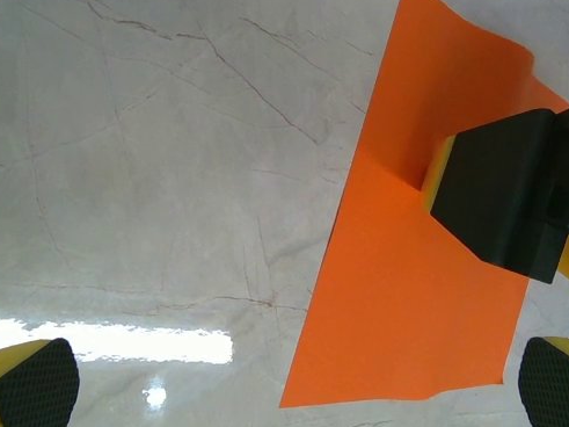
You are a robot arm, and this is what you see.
Query: what is distance of the sheet at (415, 281) to the camera
In cm, please. Just the number.
Result: 23.8
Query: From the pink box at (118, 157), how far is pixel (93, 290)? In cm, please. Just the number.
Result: no pink box visible
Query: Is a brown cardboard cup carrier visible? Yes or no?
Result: no
Query: Please tell me the depth of pixel (66, 363) as seen from the camera. In cm, please. Just the number.
Result: 9.3
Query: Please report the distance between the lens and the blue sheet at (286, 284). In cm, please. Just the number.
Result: not in view
Query: I want to know how far pixel (77, 215) is from pixel (100, 189). In cm, please. Just the number.
Result: 1.0
